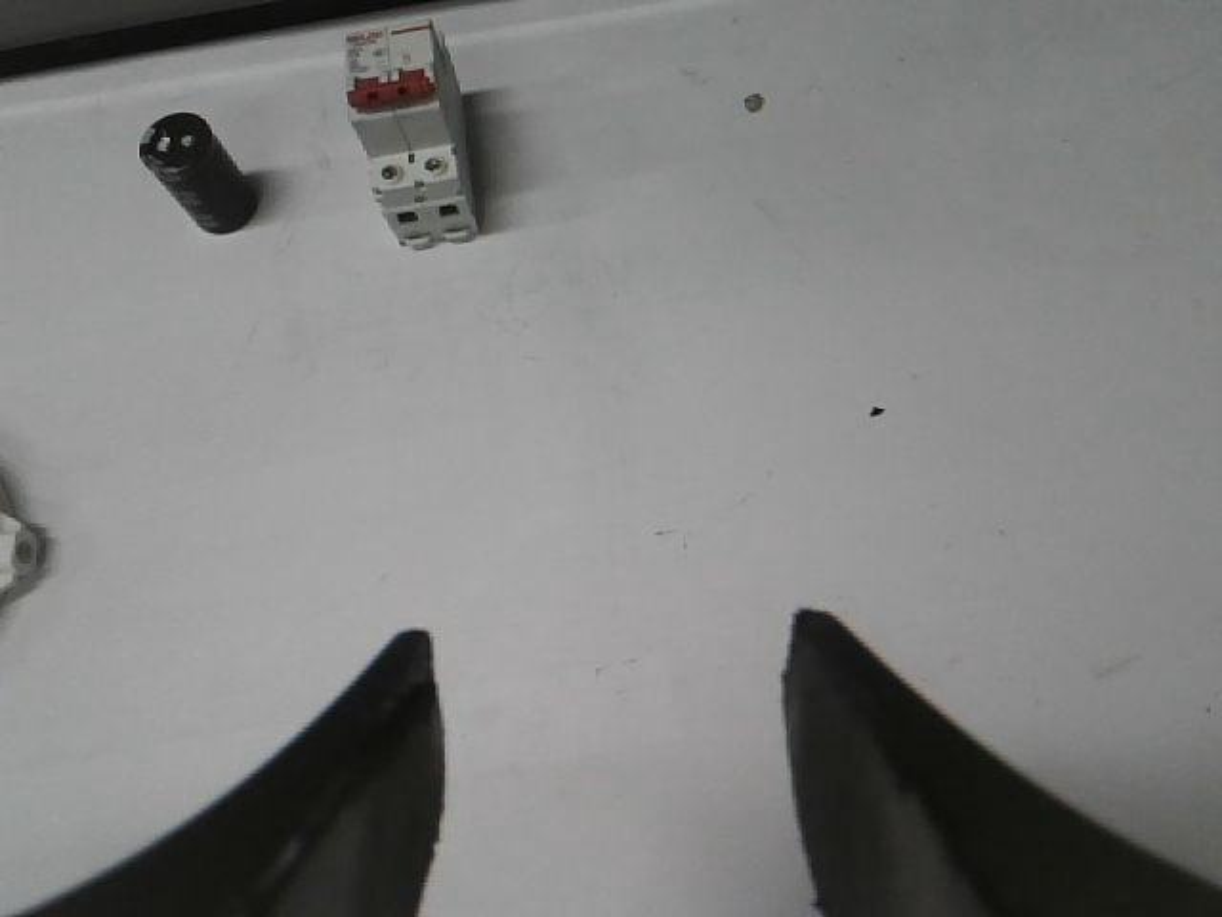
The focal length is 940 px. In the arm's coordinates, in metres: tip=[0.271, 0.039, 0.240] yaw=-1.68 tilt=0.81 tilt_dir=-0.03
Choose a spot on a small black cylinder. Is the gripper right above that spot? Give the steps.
Small black cylinder: pixel (184, 153)
Spot straight below the gripper: (691, 821)
Gap right in the picture ≈ -0.189 m
Gap up in the picture ≈ 0.252 m
Picture right, in the arm's axes = (cos(yaw), sin(yaw)) = (cos(-1.68), sin(-1.68)) = (-0.109, -0.994)
Picture up, in the arm's axes = (-sin(yaw), cos(yaw)) = (0.994, -0.109)
Move = gap right × picture right + gap up × picture up = -0.189 × (-0.109, -0.994) + 0.252 × (0.994, -0.109) = (0.271, 0.160) m
Goal = tip + move = (0.271, 0.039) + (0.271, 0.160) = (0.542, 0.199) m
Length of the move = √(0.271² + 0.160²) = 0.315 m
Lined up (within 0.02 m)? 0.315 ≥ 0.02, so no
